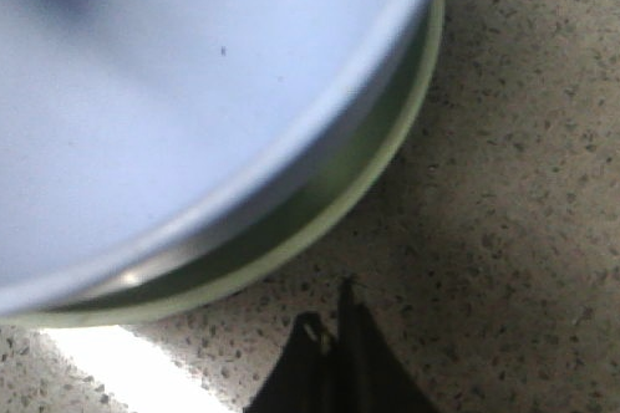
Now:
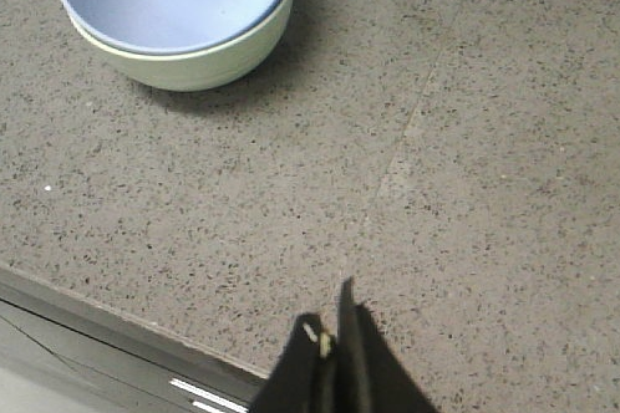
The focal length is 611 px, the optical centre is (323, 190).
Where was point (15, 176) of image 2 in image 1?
out of view
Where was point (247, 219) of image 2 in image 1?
out of view
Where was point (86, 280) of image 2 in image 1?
out of view
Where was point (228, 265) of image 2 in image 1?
out of view
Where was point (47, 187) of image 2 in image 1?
out of view
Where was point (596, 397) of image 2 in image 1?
out of view
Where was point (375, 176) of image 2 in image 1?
out of view
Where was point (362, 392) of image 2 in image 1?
on the gripper
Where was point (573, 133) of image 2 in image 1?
out of view
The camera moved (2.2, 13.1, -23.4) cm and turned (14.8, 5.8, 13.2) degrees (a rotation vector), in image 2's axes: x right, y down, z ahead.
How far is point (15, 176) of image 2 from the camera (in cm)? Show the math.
In image 1: out of view, so can't triangulate
Depth by eye ≈ 35.5 cm
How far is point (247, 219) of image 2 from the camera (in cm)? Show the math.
In image 1: out of view, so can't triangulate
Depth by eye ≈ 33.1 cm
